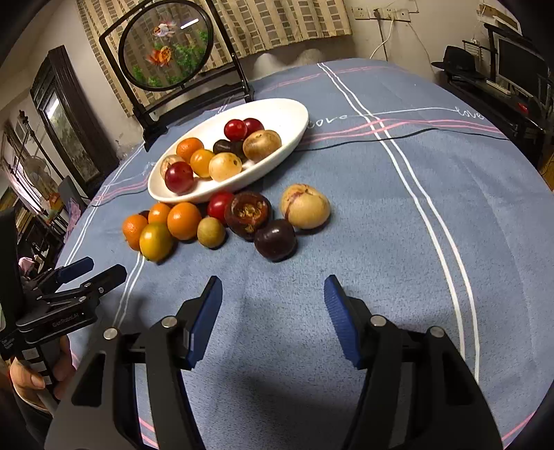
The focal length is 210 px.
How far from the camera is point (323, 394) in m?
0.091

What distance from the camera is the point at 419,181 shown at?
16.3 centimetres

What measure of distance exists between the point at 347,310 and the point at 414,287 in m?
0.066

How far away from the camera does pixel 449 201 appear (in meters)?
0.138

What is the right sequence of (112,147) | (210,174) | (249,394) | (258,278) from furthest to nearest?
(112,147)
(210,174)
(258,278)
(249,394)

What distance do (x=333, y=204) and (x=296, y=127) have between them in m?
0.148

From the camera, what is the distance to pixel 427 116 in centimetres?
20.7

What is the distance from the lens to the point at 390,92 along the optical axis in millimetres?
279

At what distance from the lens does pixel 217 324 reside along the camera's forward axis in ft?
0.465

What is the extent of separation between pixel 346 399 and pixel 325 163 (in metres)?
0.211

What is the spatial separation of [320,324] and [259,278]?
0.187 feet

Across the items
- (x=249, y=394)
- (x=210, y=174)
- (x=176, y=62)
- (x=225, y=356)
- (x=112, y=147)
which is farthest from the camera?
(x=112, y=147)

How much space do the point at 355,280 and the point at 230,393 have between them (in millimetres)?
113

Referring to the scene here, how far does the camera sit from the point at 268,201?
186mm

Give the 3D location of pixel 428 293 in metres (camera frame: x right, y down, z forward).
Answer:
(0.098, 0.043, 0.105)

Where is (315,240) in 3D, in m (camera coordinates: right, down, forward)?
(0.032, 0.011, 0.164)

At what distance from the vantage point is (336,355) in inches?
4.15

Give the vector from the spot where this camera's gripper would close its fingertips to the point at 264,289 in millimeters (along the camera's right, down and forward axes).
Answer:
(-8, 10, 21)

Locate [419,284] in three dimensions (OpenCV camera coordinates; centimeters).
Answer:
(9.4, 3.8, 11.1)

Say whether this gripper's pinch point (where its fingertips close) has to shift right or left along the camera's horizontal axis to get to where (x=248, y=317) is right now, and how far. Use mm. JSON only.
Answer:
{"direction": "left", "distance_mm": 20}

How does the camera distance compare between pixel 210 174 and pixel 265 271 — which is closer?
pixel 265 271

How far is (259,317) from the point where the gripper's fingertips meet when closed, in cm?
3.1

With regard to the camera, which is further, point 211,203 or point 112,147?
point 112,147

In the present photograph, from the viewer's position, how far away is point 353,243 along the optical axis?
5.91 inches

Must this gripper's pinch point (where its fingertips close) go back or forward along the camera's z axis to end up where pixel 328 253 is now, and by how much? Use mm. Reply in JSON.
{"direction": "forward", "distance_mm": 23}

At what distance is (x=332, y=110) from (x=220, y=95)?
0.372m

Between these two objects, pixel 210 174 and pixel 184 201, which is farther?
pixel 210 174
